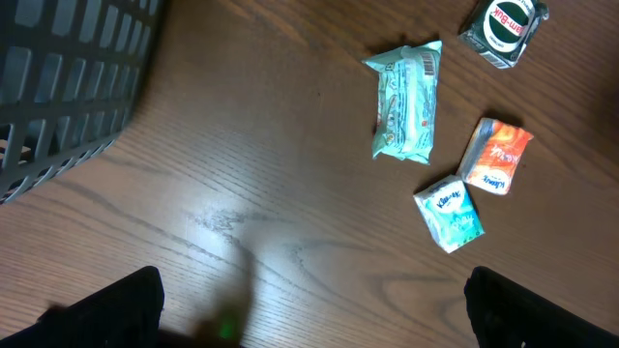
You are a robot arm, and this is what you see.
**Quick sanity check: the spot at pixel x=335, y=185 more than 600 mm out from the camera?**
Nope

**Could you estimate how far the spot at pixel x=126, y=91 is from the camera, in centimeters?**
26.3 cm

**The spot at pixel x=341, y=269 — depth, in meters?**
0.382 m

